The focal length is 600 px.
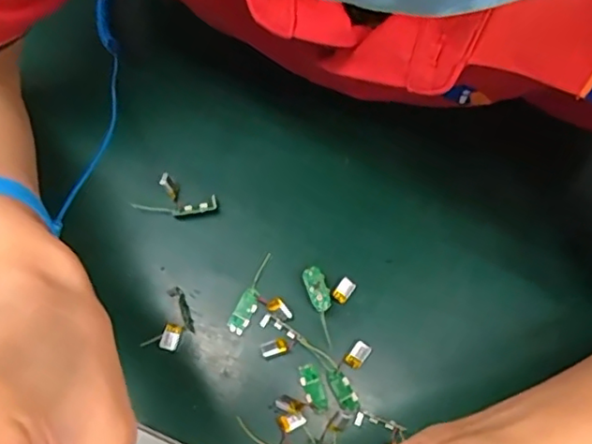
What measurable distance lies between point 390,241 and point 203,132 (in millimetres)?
145

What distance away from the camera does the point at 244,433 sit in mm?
350

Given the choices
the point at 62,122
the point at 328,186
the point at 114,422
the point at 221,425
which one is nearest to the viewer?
the point at 114,422

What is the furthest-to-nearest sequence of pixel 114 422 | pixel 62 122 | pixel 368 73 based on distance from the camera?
pixel 62 122 → pixel 368 73 → pixel 114 422

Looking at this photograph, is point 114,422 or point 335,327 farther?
point 335,327

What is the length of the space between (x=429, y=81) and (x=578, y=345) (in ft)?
0.70

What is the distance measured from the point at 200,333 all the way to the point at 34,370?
0.20 m

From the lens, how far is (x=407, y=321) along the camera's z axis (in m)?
0.37

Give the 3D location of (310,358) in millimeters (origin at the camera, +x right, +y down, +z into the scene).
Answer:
(9, 82, 361)

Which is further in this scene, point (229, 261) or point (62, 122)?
point (62, 122)

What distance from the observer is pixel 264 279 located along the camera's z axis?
0.38 metres

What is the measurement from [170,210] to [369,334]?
0.485 ft

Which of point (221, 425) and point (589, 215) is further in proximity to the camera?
point (589, 215)

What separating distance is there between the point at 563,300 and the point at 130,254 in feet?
0.90

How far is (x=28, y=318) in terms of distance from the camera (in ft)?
0.61

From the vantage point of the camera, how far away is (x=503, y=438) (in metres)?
0.21

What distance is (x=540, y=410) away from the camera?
0.23m

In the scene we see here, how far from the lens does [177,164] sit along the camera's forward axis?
15.76 inches

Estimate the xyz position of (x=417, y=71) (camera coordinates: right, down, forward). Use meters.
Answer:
(0.051, -0.063, 0.251)

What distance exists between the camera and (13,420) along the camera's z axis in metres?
0.15

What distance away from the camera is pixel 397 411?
1.149ft

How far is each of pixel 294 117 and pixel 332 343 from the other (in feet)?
0.51

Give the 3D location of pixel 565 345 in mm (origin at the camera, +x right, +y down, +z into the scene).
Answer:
(164, 75, 366)
